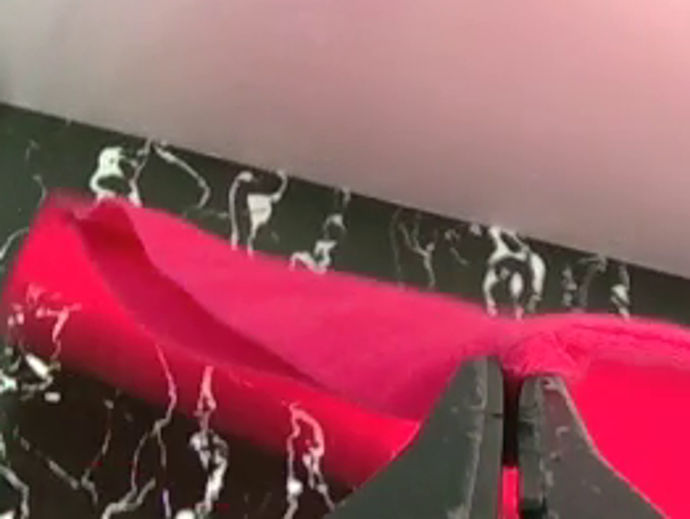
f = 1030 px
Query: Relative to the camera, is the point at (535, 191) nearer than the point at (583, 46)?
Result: No.
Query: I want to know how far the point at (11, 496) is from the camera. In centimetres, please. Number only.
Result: 49
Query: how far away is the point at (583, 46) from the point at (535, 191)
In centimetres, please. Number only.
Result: 14
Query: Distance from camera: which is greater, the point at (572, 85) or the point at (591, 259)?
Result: point at (591, 259)
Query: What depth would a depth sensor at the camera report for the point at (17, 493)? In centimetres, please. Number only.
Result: 49
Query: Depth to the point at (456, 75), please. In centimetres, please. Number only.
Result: 49
